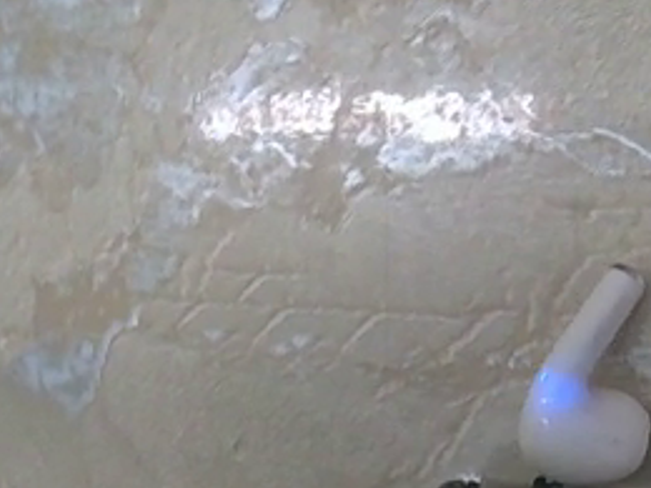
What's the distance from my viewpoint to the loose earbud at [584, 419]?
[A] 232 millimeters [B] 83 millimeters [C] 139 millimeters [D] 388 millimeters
C
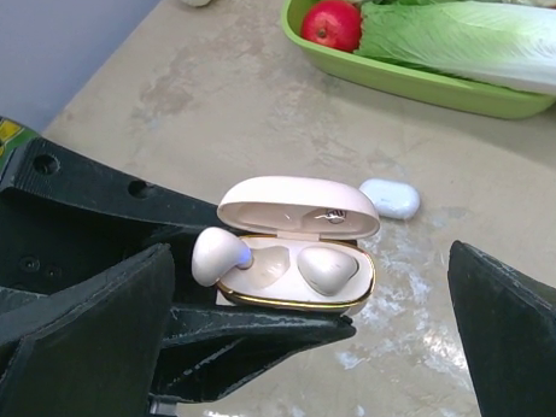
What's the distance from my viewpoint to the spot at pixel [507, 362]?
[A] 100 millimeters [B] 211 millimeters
A
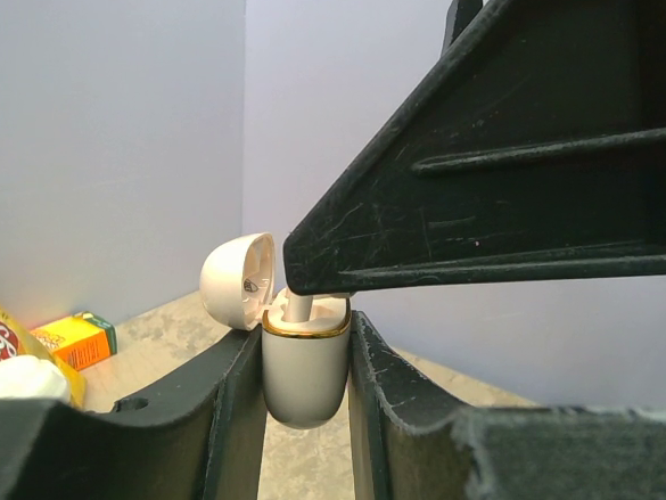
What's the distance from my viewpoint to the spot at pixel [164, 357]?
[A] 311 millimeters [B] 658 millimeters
B
